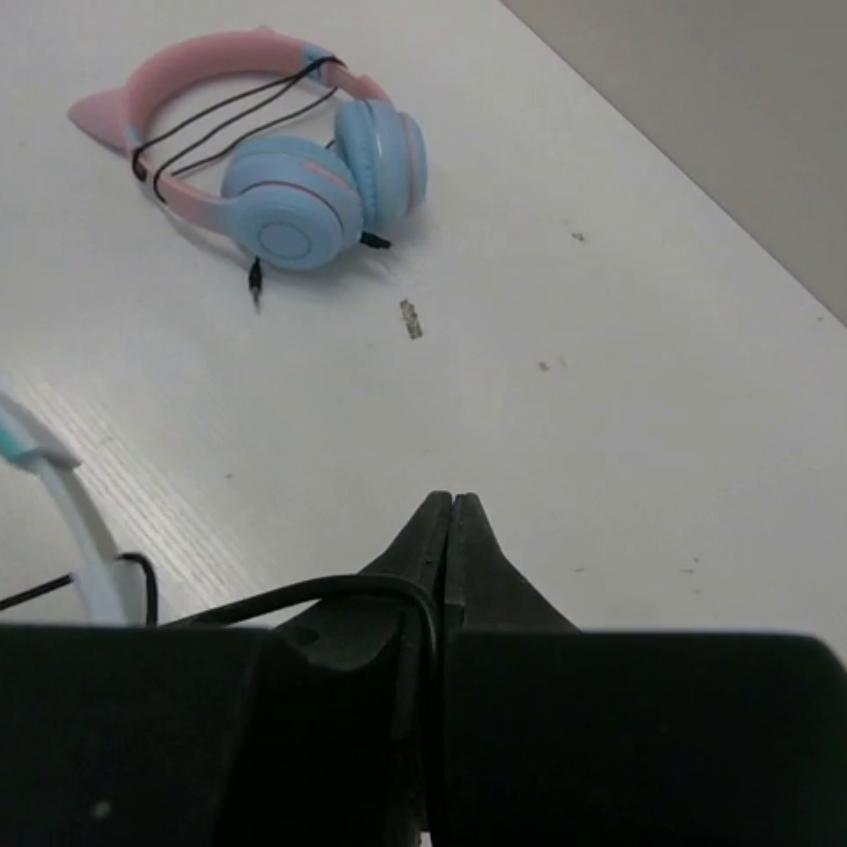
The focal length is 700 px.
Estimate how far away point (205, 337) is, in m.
0.436
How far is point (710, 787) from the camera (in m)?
0.029
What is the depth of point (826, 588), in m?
0.502
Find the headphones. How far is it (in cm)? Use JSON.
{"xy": [300, 202], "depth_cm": 41.1}
